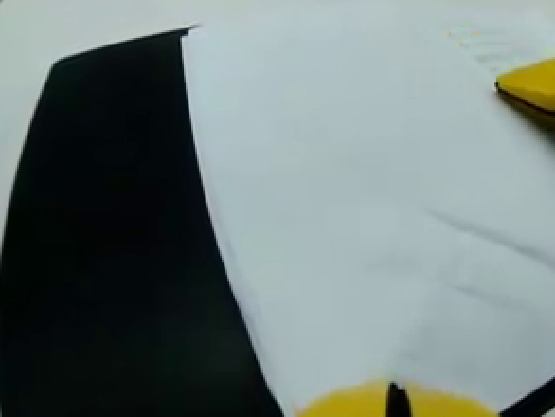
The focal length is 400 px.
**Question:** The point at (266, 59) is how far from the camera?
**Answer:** Roughly 25.3cm.

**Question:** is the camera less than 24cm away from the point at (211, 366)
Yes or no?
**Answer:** Yes.

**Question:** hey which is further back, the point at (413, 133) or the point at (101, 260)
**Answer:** The point at (413, 133).

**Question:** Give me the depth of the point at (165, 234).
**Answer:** Roughly 16.7cm.

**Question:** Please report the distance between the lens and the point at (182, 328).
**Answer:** Roughly 14.0cm.

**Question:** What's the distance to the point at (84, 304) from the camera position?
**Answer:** Roughly 14.6cm.

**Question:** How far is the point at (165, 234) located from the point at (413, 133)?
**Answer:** Roughly 13.3cm.

